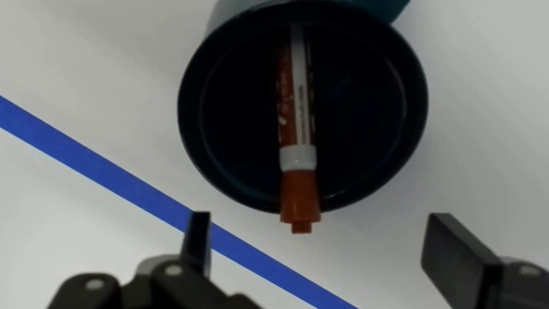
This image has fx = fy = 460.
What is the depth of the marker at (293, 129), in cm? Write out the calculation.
Actual span ≈ 1.5 cm
Opposite edges: (278, 129), (312, 129)
Span in pixels = 312 - 278 = 34 px
Depth = focal length × actual span / span in pixels = 460 × 1.5 / 34 = 20.3 cm
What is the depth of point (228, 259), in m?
0.389
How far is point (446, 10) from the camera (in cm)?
25.2
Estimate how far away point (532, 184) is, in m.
0.319
